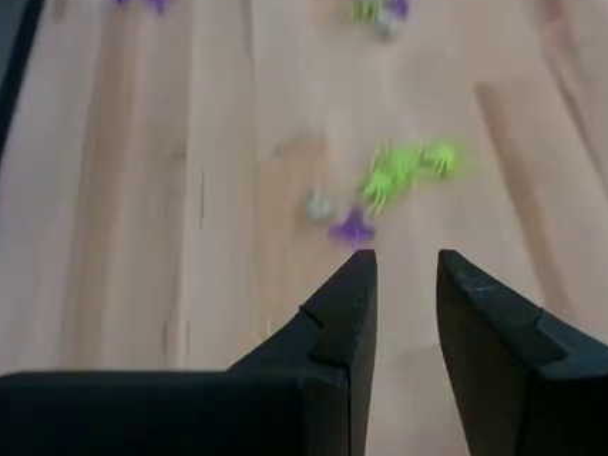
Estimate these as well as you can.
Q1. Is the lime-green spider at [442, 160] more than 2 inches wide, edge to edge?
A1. no

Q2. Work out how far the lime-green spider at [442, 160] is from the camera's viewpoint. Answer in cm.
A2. Roughly 24.3 centimeters.

